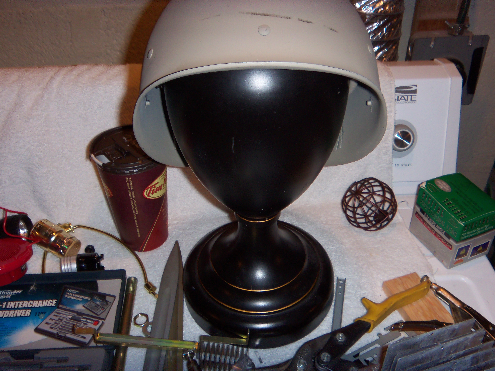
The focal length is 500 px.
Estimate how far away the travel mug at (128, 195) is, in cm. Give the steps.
Edge pixels: (115, 127), (159, 246)
Physical size ≈ 15.9 cm
Size in the image = √((159 - 115)² + (246 - 127)²) = 127 px
Depth = focal length × physical size / size in the image = 500 × 15.9 / 127 = 62.6 cm
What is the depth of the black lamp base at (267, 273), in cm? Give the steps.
Edge pixels: (183, 280), (333, 280)
Physical size ≈ 17.0 cm
Size in the image = 333 - 183 = 150 px
Depth = focal length × physical size / size in the image = 500 × 17.0 / 150 = 56.7 cm
